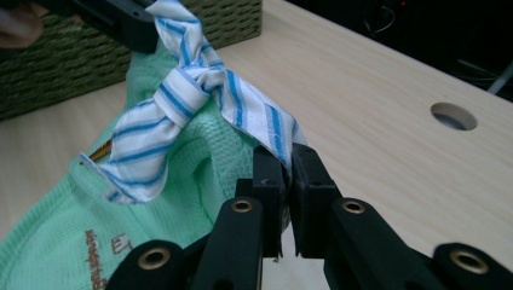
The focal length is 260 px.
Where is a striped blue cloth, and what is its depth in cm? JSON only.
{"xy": [200, 80], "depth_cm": 9.4}
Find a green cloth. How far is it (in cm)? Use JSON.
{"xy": [67, 245], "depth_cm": 18.5}
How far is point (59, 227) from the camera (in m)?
0.20
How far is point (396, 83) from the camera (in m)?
0.34
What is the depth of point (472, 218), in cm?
21.6
